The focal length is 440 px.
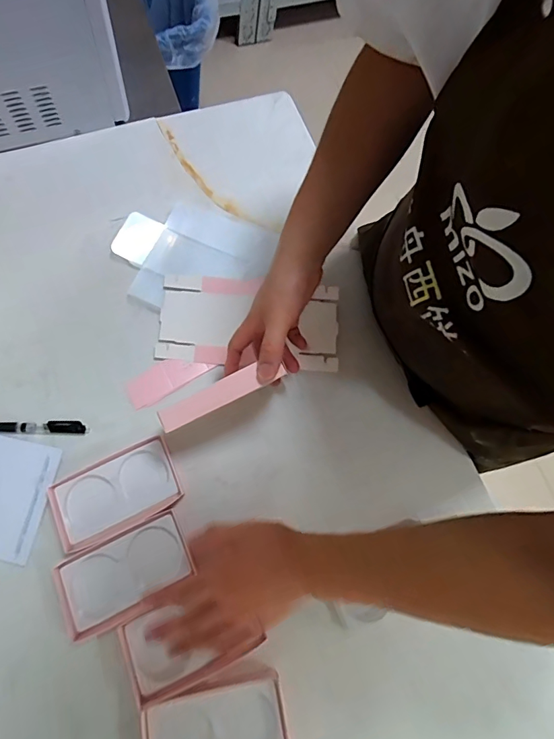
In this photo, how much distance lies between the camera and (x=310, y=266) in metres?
0.46

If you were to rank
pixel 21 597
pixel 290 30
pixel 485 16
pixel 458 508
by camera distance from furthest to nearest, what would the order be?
pixel 290 30 > pixel 458 508 > pixel 21 597 > pixel 485 16

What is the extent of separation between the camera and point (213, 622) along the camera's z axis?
0.46 metres

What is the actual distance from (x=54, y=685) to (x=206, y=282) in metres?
0.50

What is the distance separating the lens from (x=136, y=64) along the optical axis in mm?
1302

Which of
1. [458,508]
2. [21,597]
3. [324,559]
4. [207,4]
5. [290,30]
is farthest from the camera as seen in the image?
[290,30]

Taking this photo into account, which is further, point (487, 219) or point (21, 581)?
point (21, 581)

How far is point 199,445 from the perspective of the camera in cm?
56.9

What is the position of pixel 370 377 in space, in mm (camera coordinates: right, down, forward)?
(121, 5, 614)

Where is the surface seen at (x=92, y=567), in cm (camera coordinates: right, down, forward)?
(-20.9, 21.7, 51.4)

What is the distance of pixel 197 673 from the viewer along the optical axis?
508 millimetres

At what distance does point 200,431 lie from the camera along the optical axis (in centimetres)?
57.3

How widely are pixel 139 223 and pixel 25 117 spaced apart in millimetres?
240

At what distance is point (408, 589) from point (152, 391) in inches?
13.79

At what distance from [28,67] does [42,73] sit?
0.82 inches

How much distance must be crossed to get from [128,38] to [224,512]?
1456 millimetres

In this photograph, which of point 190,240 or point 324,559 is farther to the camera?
point 190,240

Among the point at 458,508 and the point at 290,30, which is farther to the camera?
the point at 290,30

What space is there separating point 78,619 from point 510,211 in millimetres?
555

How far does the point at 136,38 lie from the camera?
1251mm

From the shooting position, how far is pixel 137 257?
600mm

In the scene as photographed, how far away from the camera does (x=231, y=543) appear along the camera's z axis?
48.2 centimetres

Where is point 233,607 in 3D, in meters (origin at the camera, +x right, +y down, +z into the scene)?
(-0.046, 0.224, 0.465)
